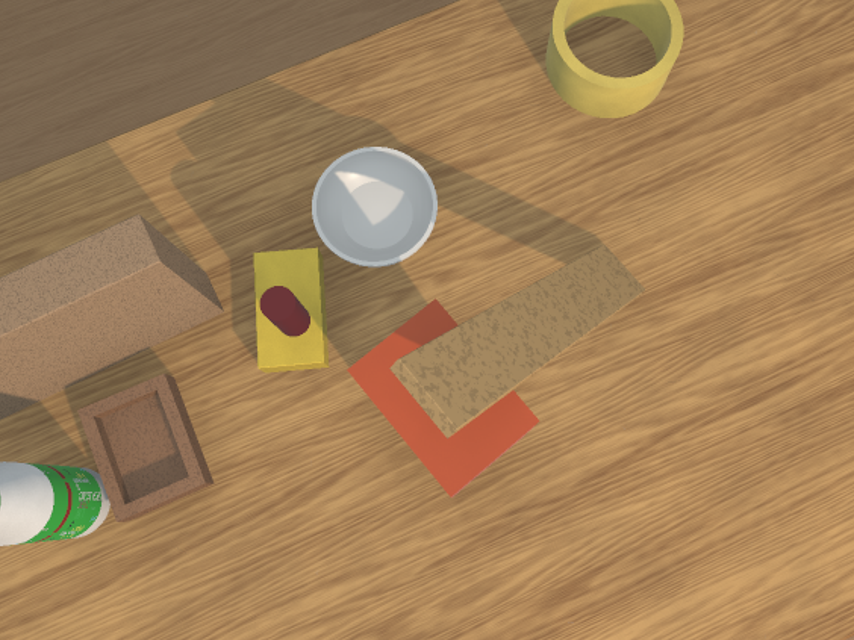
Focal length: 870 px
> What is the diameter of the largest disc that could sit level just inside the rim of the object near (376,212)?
Around 8 cm
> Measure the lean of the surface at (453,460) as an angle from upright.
Around 90 deg
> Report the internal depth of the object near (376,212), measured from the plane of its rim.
Around 2 cm
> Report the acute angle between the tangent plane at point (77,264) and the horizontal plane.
Around 0 deg
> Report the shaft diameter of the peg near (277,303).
Around 2 cm
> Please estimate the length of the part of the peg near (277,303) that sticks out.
Around 5 cm
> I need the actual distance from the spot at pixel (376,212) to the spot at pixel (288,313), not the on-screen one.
Around 13 cm
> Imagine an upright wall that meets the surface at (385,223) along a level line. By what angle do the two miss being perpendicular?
Around 0 deg
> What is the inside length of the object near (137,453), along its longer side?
Around 6 cm
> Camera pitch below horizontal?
Around 78 deg
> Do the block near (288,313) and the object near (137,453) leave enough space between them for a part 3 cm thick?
Yes
